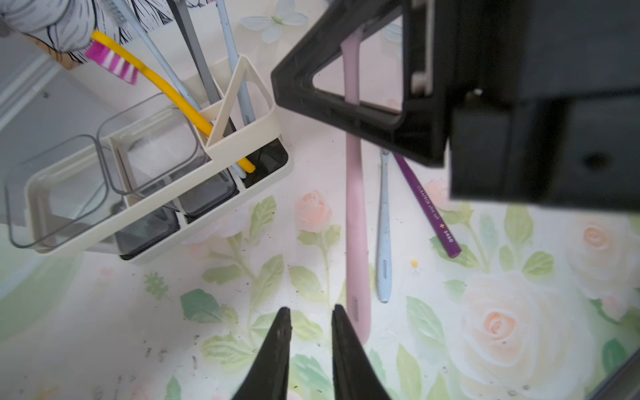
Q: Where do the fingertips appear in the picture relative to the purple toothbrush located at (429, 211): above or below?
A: below
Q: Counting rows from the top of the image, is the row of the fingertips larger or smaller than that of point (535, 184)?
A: larger
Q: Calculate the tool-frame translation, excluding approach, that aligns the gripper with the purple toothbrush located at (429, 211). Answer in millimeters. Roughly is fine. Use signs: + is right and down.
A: (138, 50)
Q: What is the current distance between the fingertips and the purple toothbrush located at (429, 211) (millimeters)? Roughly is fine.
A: 222
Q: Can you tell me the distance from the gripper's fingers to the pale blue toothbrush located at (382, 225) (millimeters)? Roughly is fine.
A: 193
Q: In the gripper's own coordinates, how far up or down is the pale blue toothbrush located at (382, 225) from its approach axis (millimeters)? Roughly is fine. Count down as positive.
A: 65
